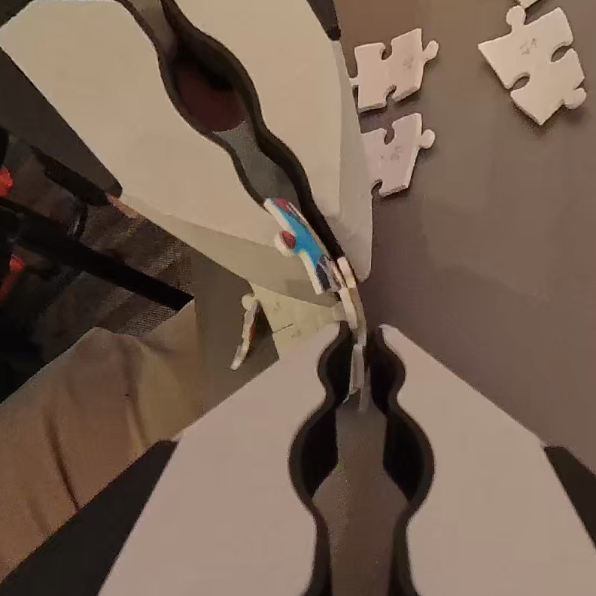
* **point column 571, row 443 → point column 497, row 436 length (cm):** 6
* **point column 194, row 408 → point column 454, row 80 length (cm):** 20
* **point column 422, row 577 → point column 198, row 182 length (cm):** 10
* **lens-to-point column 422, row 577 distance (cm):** 7
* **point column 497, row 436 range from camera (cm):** 9
